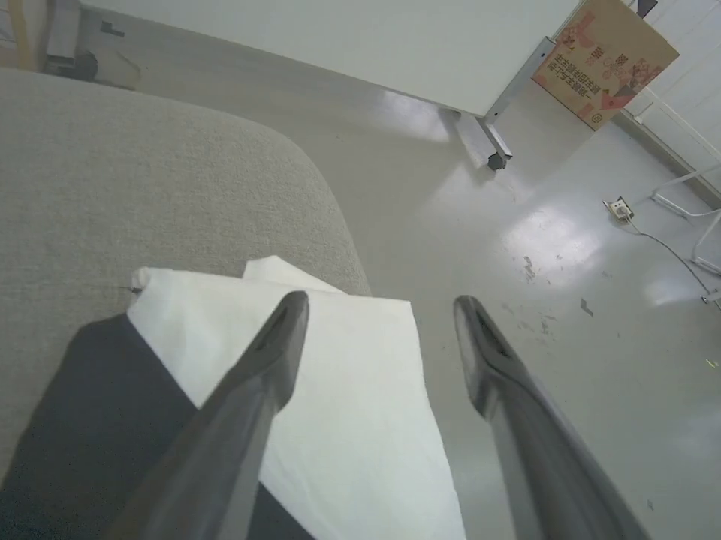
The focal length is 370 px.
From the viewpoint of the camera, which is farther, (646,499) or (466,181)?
(466,181)

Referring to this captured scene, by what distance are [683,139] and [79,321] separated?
350.8 centimetres

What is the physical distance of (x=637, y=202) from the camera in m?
1.840

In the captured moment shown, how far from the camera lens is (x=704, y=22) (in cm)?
211.3

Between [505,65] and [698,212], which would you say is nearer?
[505,65]

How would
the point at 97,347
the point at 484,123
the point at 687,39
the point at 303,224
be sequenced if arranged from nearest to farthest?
1. the point at 97,347
2. the point at 303,224
3. the point at 484,123
4. the point at 687,39

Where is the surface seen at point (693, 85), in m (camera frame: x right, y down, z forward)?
(2.222, -1.232, 2.324)

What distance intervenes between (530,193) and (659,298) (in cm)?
68.7

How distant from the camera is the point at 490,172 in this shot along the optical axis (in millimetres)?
1306

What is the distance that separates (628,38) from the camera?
179.3cm

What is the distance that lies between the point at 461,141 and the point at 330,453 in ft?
4.288

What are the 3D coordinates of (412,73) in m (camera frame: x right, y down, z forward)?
(0.148, -0.556, 1.032)

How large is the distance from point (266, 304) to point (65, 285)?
0.317 ft

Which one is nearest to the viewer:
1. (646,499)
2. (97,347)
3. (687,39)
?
(97,347)

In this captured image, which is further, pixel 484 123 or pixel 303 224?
pixel 484 123

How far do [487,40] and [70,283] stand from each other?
115.5 cm

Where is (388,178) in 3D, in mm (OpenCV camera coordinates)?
(77, -253, 1012)

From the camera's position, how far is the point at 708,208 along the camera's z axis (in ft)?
7.798

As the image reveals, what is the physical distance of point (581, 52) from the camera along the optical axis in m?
1.933

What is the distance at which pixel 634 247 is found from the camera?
1554 mm

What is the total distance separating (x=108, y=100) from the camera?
25.6 centimetres

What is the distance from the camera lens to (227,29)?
810 mm

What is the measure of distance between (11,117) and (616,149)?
8.817 ft
